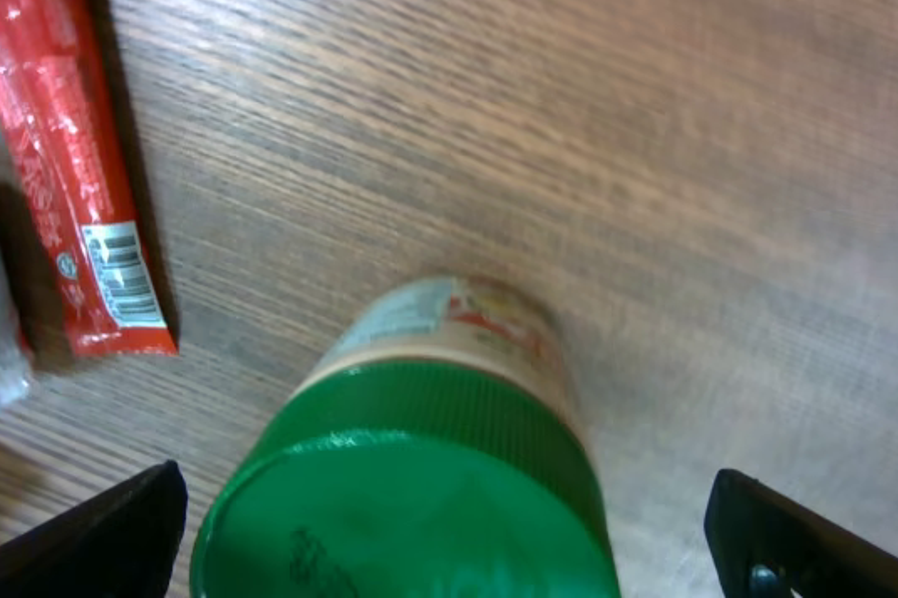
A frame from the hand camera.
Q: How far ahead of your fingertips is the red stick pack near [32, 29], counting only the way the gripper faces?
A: 7.5 cm
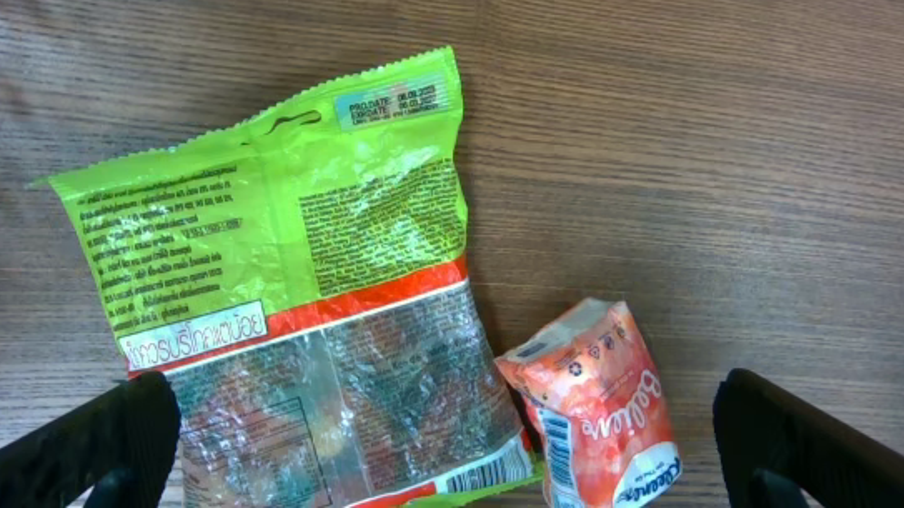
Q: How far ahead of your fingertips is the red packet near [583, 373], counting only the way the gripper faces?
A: 7.0 cm
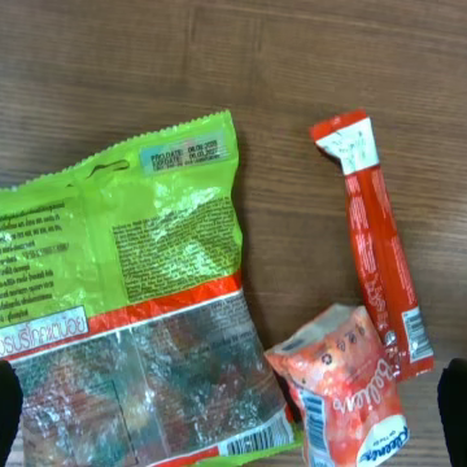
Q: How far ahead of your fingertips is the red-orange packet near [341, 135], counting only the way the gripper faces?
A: 14.9 cm
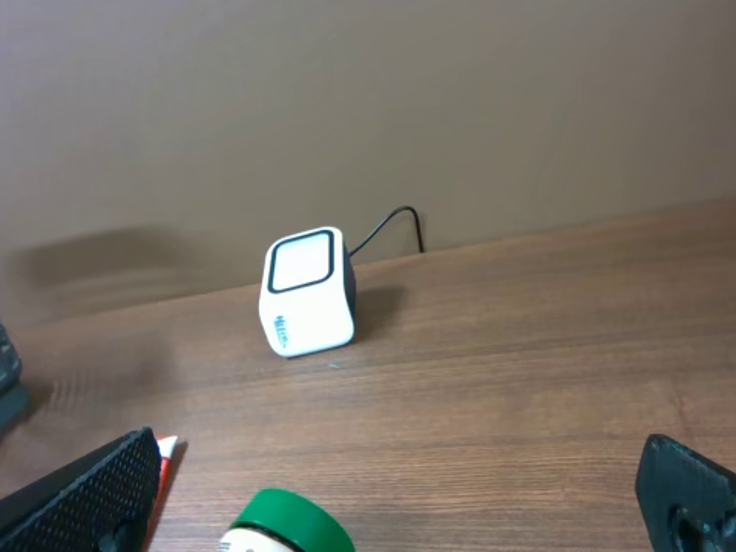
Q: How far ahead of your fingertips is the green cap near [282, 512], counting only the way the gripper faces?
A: 10.0 cm
